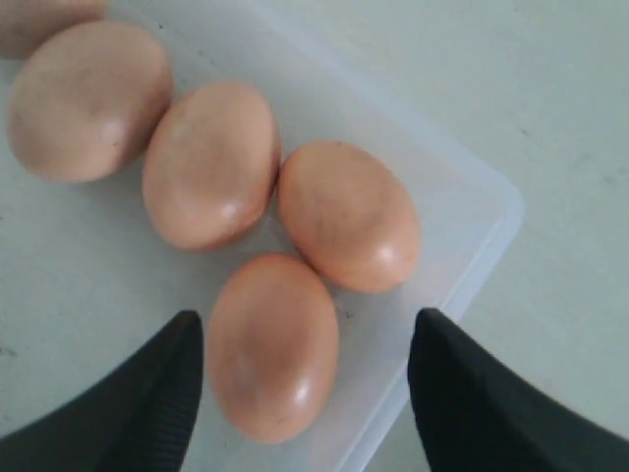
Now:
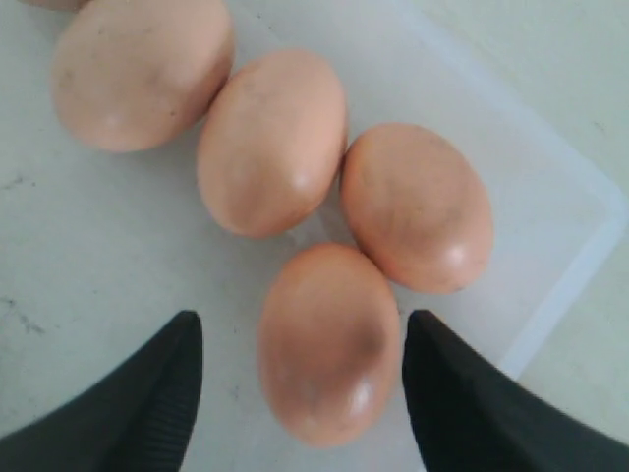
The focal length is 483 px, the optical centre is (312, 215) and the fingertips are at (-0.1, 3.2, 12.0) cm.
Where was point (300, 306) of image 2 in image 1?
[243, 312]
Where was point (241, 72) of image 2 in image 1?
[178, 102]
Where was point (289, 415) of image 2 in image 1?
[238, 412]
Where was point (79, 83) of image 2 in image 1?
[28, 122]
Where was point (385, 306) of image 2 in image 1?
[323, 307]
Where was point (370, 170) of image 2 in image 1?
[299, 185]
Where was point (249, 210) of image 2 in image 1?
[192, 228]
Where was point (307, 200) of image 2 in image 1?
[244, 215]
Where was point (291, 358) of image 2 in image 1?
[237, 359]
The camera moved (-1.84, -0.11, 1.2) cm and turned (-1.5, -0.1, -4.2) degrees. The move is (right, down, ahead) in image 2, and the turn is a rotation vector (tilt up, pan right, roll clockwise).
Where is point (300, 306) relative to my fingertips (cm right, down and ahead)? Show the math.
In image 1: (243, 312)
Lens distortion: small
With the camera's turn undone = (243, 312) rotated by (1.5, 0.1, 4.2) degrees = (238, 294)
Shift in x = 238 − 300 = -62 px
Pixels from centre = 238 − 312 = -74 px
Depth = (focal length × move right − pixels from centre × move ahead) ÷ shift = (483 × (-1.84) − (-74) × 1.2) ÷ (-62) = (-888.72 − (-88.8)) ÷ (-62) = -799.92 ÷ (-62) = 12.9 cm
Right of the camera = (x − centre x) × depth ÷ focal length = (300 − 312) × 12.9 ÷ 483 = -0.3 cm
Down from the camera = (y − centre y) × depth ÷ focal length = (306 − 215) × 12.9 ÷ 483 = 2.4 cm
Offset = (right, down, depth) − fingertips = (-0.3, 2.4, 12.9) − (-0.1, 3.2, 12.0) = (-0.2, -0.8, 0.9) cm
Would closing now pinch that exact spot? maybe
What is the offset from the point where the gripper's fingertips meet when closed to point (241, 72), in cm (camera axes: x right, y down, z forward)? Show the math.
In image 1: (178, 102)
Lens distortion: small
With the camera's turn undone = (178, 102) rotated by (1.5, 0.1, 4.2) degrees = (187, 79)
Shift in x = 187 − 241 = -54 px
Pixels from centre = 187 − 312 = -125 px
Depth = (focal length × move right − pixels from centre × move ahead) ÷ shift = (483 × (-1.84) − (-125) × 1.2) ÷ (-54) = (-888.72 − (-150)) ÷ (-54) = -738.72 ÷ (-54) = 13.7 cm
Right of the camera = (x − centre x) × depth ÷ focal length = (241 − 312) × 13.7 ÷ 483 = -2.0 cm
Down from the camera = (y − centre y) × depth ÷ focal length = (72 − 215) × 13.7 ÷ 483 = -4.1 cm
Offset = (right, down, depth) − fingertips = (-2.0, -4.1, 13.7) − (-0.1, 3.2, 12.0) = (-1.9, -7.3, 1.7) cm
Would closing now pinch that exact spot? no
